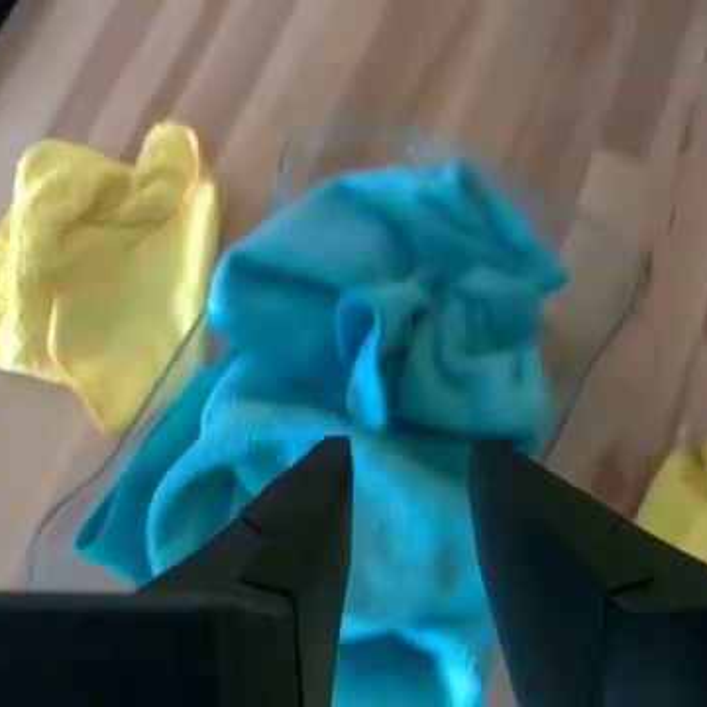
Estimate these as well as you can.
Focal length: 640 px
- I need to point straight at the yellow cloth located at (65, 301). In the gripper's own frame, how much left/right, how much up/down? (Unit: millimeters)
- It's 175 mm left and 35 mm down.
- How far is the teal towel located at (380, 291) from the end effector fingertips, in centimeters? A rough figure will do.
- 16 cm from the fingertips.
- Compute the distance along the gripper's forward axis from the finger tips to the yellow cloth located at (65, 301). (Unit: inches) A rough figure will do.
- 10 in.
